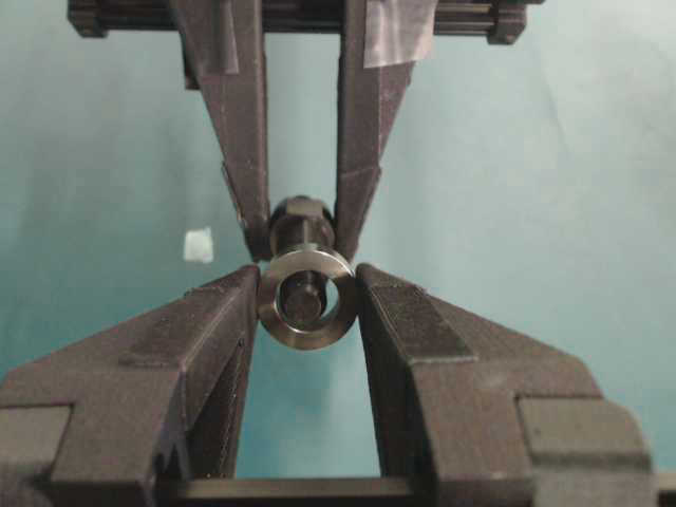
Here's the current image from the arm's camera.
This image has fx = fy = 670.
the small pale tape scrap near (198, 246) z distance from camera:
28 centimeters
